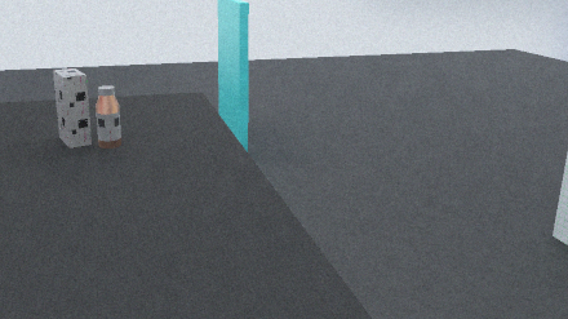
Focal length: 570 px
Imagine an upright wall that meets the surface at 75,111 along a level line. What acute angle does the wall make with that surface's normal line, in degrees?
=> 90
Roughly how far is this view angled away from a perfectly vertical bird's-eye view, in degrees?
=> 70
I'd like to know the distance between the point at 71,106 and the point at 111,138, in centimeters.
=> 10
